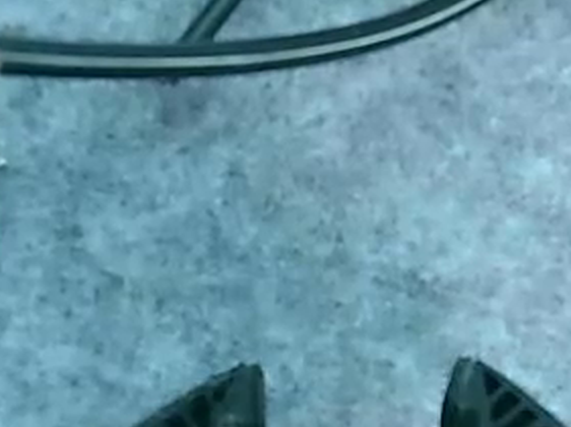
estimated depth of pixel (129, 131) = 12.6 centimetres
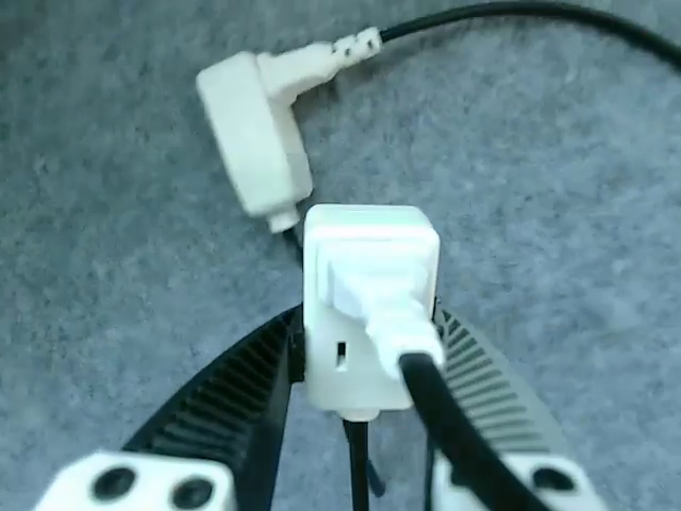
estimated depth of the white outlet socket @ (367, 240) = 11.0 centimetres
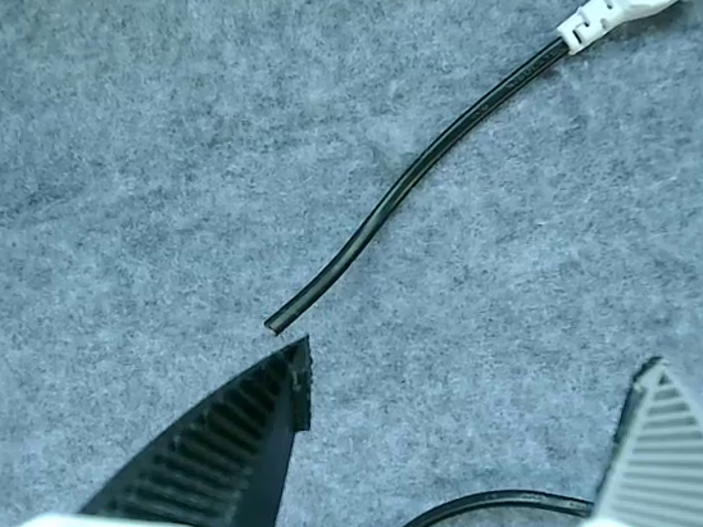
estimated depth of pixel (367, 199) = 19.0 centimetres
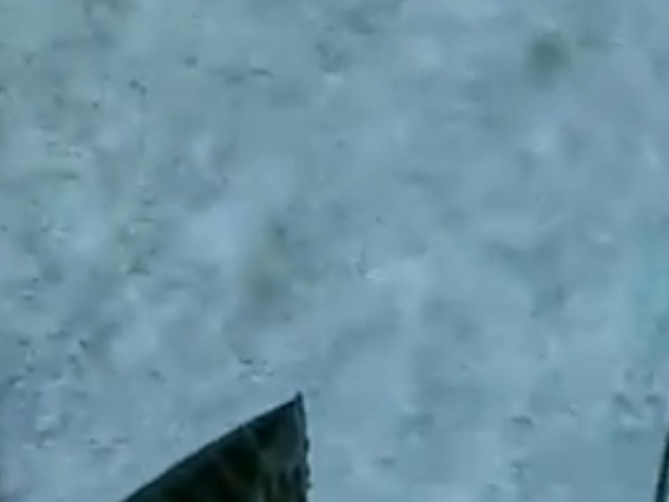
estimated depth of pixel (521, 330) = 18.0 centimetres
